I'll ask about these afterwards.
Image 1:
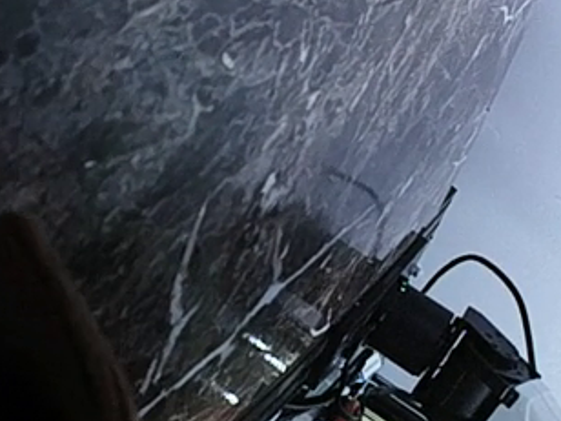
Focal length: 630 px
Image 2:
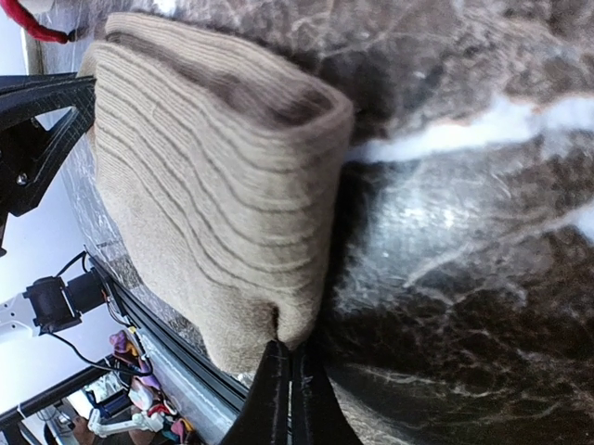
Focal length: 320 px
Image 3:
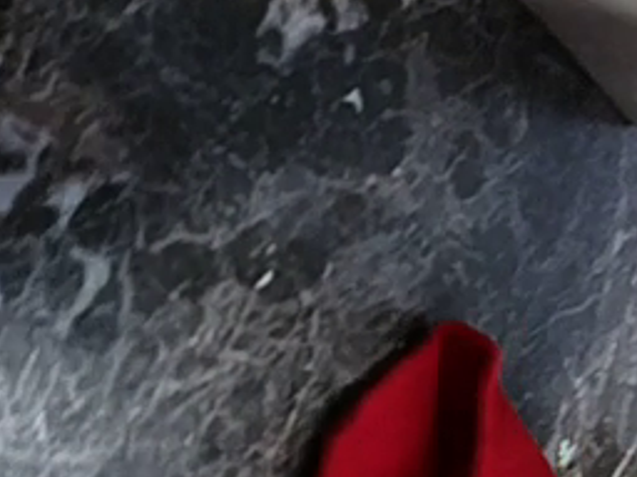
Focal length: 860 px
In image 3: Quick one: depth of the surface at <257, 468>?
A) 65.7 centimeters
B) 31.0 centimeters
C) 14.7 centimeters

C

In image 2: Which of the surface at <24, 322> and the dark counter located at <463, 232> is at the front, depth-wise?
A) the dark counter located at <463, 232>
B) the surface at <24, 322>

A

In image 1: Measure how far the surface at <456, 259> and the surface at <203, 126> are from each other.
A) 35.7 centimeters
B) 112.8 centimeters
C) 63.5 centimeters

C

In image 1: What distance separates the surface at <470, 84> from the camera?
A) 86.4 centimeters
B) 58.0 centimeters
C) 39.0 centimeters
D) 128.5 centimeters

C

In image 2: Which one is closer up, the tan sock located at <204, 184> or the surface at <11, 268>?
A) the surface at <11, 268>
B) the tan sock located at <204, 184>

B

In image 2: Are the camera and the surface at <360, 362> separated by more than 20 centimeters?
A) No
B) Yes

A

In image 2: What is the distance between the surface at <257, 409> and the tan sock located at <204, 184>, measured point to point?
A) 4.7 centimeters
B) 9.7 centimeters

A

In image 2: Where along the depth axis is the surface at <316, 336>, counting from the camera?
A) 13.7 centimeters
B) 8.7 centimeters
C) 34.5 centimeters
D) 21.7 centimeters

B

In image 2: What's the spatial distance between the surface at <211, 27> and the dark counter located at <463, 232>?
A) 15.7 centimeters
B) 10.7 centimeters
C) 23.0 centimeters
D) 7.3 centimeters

D

